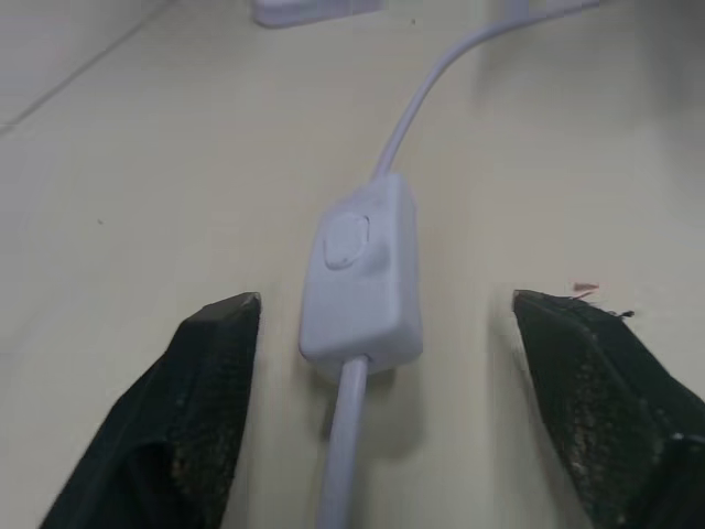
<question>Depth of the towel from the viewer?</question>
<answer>I don't see any towel in this image.</answer>
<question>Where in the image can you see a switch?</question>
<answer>(361,268)</answer>
